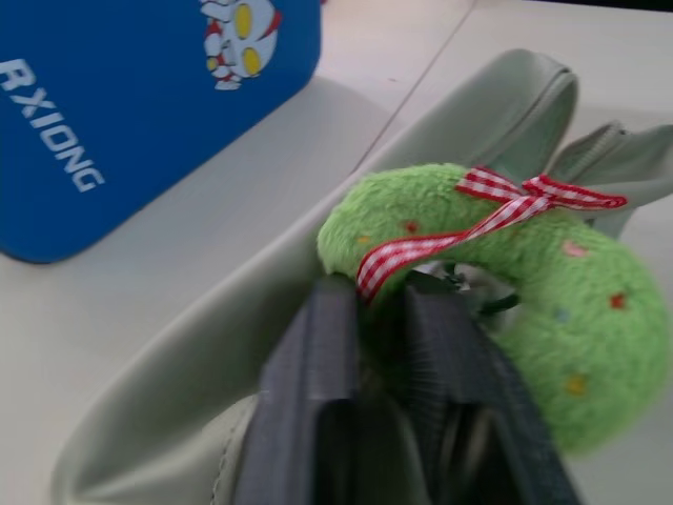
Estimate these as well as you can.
Checking pixel (278, 360) against pixel (469, 206), the farther from the camera turns out to be pixel (469, 206).
Depth-wise, of pixel (589, 354) and pixel (308, 98), the nearer is pixel (589, 354).
Measured point to point, pixel (445, 49) and pixel (278, 360) are 50.7 centimetres apart.
Of the pair pixel (445, 49) and pixel (576, 311), the one farther out is pixel (445, 49).
